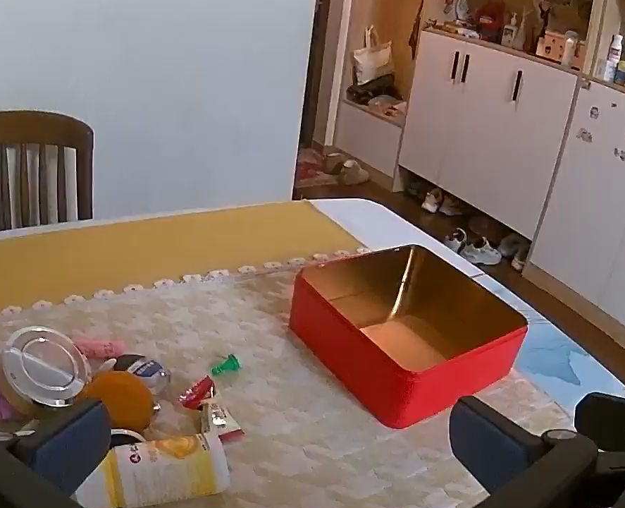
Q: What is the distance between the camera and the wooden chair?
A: 116.3 centimetres.
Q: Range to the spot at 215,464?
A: 33.5 centimetres.
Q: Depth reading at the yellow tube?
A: 32.0 centimetres.
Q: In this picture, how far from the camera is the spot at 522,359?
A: 56.0 centimetres.
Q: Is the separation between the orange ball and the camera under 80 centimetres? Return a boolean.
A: True
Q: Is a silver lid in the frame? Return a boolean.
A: True
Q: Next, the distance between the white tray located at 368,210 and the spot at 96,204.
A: This image doesn't seem to have a white tray in it.
